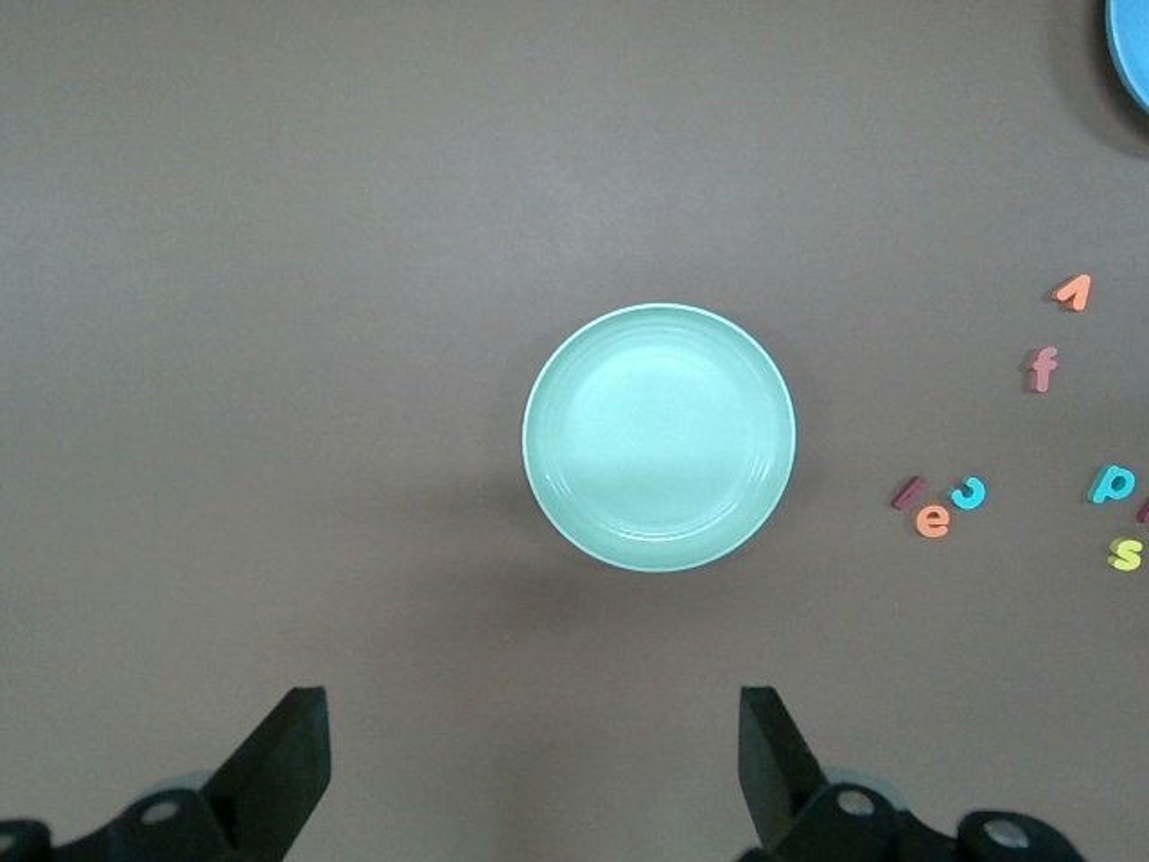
Estimate the distance between the camera and the green plate at (659, 435). Reply in plain English.
The camera is 52.1 centimeters from the green plate at (659, 435).
Please work out how wide the green plate at (659, 435) is. Reply in plain English.
About 19.5 centimeters across.
